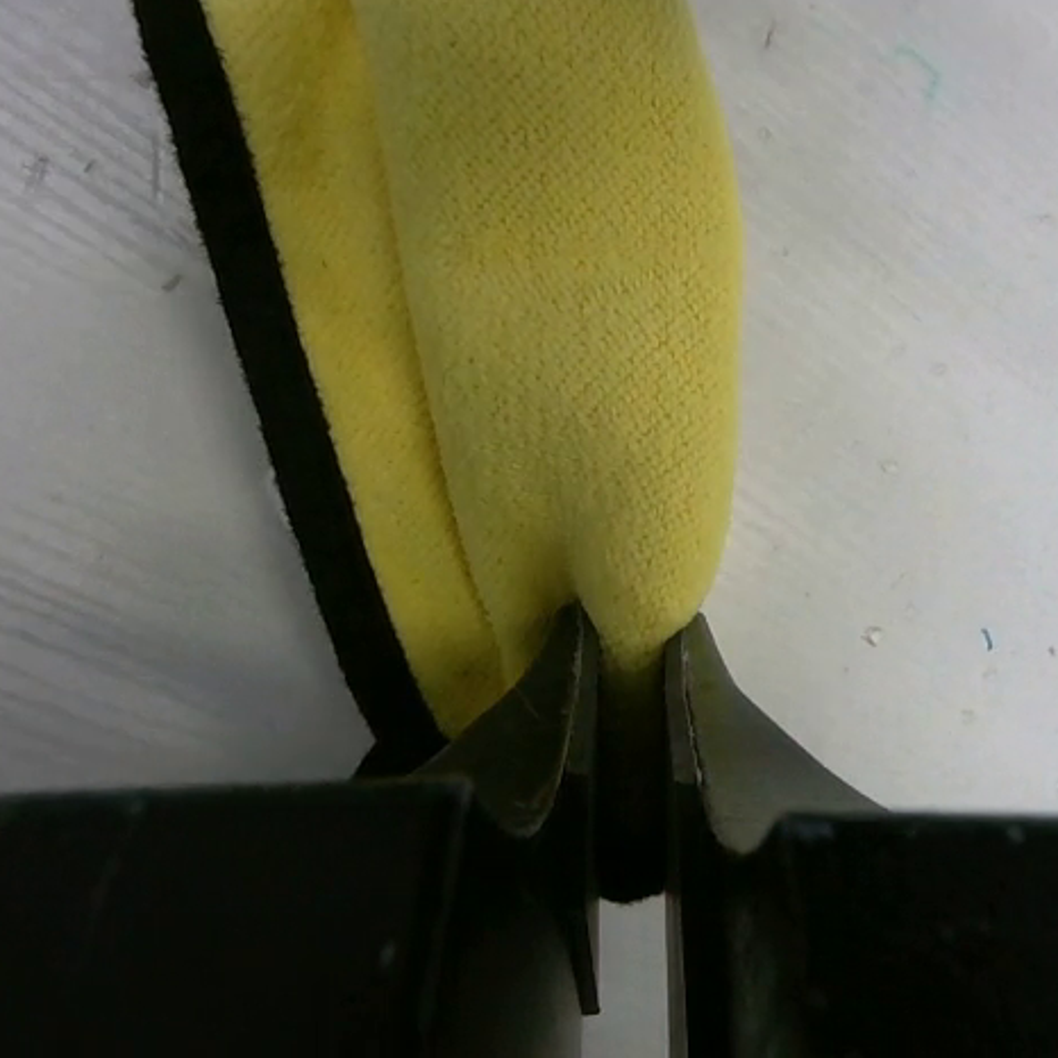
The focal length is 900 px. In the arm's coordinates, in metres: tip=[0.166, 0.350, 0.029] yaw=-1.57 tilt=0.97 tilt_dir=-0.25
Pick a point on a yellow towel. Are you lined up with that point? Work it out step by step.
Yellow towel: at (491, 150)
Spot straight below the gripper: (599, 627)
Offset right in the picture ≈ -0.029 m
Offset up in the picture ≈ 0.067 m
Picture right, in the arm's axes = (cos(yaw), sin(yaw)) = (cos(-1.57), sin(-1.57)) = (0.001, -1.000)
Picture up, in the arm's axes = (-sin(yaw), cos(yaw)) = (1.000, 0.001)
Move = offset right × picture right + offset up × picture up = -0.029 × (0.001, -1.000) + 0.067 × (1.000, 0.001) = (0.067, 0.029) m
Goal = tip + move = (0.166, 0.350) + (0.067, 0.029) = (0.233, 0.379) m
Distance to move = √(0.067² + 0.029²) = 0.073 m
Lined up (within 0.02 m)? 0.073 ≥ 0.02, so no
